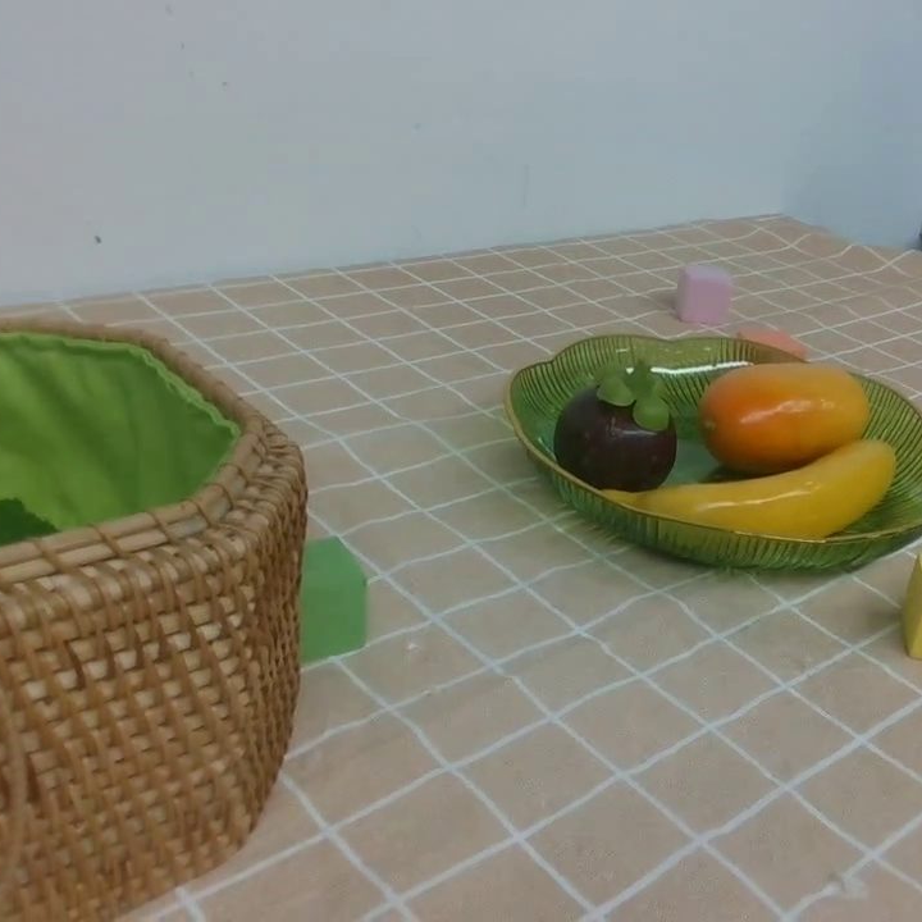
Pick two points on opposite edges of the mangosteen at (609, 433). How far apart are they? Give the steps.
Physical size ~ 6.3 cm
Endpoints: (554, 446), (672, 419)
Size in the image = sqrt((672 - 554)**2 + (446 - 419)**2) = 121 px
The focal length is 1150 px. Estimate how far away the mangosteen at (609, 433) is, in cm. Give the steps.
Distance = focal length * physical size / size in the image = 1150 * 6.3 / 121 = 59.9 cm
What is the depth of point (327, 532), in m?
0.54
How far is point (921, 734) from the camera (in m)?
0.47
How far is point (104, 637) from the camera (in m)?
0.30
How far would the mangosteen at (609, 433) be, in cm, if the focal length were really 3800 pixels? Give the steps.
Distance = focal length * physical size / size in the image = 3800 * 6.3 / 121 = 197.9 cm
